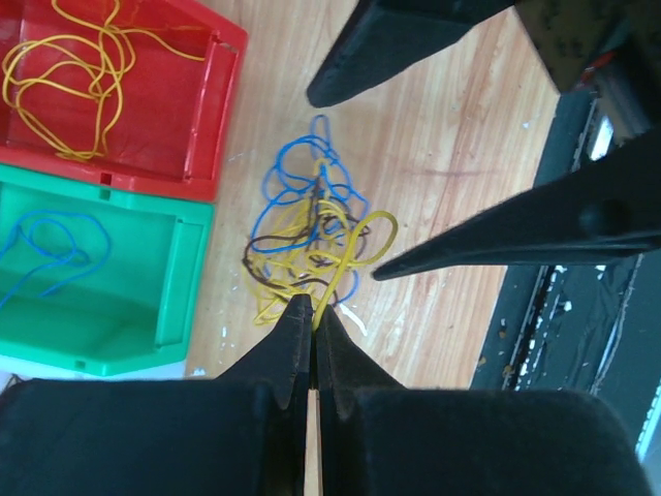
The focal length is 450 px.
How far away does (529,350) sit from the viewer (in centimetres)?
37.8

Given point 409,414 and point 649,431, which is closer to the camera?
point 409,414

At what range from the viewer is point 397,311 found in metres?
0.367

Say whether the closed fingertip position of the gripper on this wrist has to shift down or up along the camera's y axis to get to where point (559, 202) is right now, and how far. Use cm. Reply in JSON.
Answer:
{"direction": "up", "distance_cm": 3.0}

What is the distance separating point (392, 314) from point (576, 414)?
0.337m

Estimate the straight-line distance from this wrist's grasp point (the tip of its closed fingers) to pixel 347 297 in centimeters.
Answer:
21.5

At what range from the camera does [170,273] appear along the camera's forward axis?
307 millimetres

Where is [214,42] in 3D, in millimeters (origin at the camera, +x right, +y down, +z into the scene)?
(-76, -134, 288)

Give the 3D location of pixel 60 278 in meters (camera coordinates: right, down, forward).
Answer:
(-0.216, 0.024, 0.347)

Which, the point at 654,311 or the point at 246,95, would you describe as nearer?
the point at 246,95

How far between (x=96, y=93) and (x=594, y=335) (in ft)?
1.434

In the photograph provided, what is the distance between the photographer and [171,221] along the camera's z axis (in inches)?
13.60

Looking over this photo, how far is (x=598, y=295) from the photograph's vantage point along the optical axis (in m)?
0.372

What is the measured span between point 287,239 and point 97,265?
0.153 meters

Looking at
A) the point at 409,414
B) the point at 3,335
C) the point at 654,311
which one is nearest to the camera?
the point at 409,414

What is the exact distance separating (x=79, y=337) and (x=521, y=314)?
34.9 cm

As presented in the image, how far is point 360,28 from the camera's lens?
5.41 inches

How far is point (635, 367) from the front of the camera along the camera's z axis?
0.379 m

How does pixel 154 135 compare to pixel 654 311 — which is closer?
pixel 154 135

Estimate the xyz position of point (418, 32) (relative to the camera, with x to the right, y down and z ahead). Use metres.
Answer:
(0.029, -0.071, 0.147)

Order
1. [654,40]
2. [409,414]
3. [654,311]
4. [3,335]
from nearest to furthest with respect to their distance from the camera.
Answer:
1. [409,414]
2. [654,40]
3. [3,335]
4. [654,311]

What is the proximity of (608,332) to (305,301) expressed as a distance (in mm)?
340

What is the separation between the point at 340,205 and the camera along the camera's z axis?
350 millimetres

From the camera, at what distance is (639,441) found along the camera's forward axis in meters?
0.390

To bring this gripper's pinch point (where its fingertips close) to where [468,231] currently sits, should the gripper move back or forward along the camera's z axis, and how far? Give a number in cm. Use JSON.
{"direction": "back", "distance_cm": 2.9}

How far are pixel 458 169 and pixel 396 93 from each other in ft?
0.249

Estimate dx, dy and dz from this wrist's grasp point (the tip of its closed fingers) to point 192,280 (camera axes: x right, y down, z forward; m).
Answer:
(-0.095, 0.004, 0.171)
